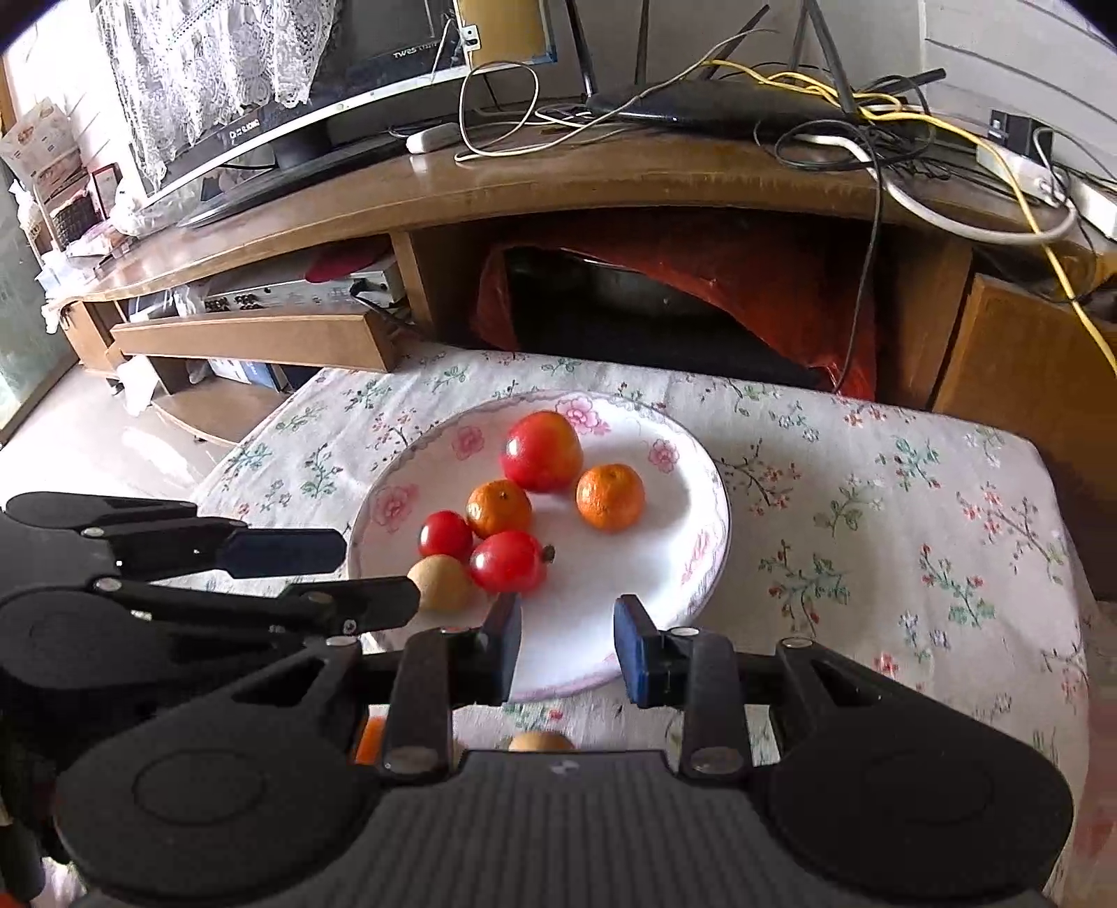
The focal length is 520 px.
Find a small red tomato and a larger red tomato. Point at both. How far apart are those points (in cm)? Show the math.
Small red tomato: at (444, 534), depth ≈ 24.7 cm
Larger red tomato: at (541, 458), depth ≈ 26.2 cm
Difference in the image plane ≈ 6.0 cm
Depth difference = 26.2 − 24.7 = 1.5 cm
Straight-line distance = √(difference in the image plane² + depth difference²) = √(6.0² + 1.5²) = 6.2 cm
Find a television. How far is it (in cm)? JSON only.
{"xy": [393, 58], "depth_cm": 40.6}
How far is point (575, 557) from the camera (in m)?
0.256
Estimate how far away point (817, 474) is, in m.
0.269
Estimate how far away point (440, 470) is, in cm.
29.3
